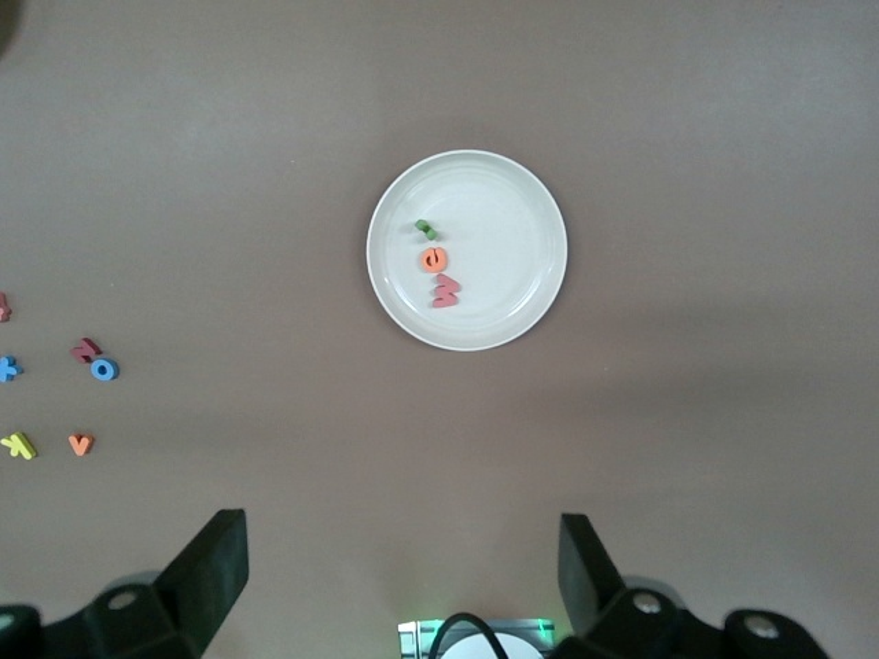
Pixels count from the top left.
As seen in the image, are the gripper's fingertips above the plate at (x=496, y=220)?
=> no
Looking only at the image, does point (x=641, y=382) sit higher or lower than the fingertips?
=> higher
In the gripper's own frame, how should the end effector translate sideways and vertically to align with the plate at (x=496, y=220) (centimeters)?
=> right by 6.8 / up by 12.8
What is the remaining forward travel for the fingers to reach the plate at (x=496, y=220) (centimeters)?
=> 38.7
